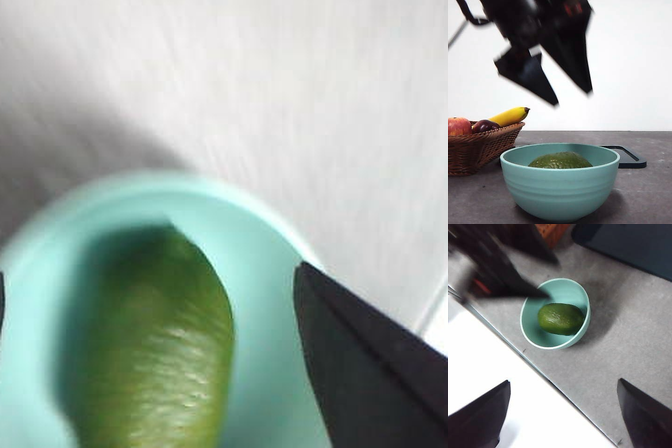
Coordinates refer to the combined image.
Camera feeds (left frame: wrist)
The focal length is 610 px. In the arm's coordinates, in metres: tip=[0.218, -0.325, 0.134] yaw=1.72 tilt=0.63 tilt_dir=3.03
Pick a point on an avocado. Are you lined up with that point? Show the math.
Avocado: pixel (155, 363)
Going straight down, the gripper lands at: (110, 286)
Error right in the image ~ 0.013 m
Error up in the image ~ -0.023 m
Image right, in the arm's axes = (cos(yaw), sin(yaw)) = (cos(1.72), sin(1.72)) = (-0.149, 0.989)
Image up, in the arm's axes = (-sin(yaw), cos(yaw)) = (-0.989, -0.149)
Move = error right * image right + error up * image up = 0.013 * (-0.149, 0.989) + (-0.023) * (-0.989, -0.149) = (0.021, 0.016) m
Target = tip + move = (0.218, -0.325) + (0.021, 0.016) = (0.239, -0.309) m
Length of the move = sqrt(0.021**2 + 0.016**2) = 0.026 m
Lined up (within 0.02 m)? 0.026 >= 0.02, so no
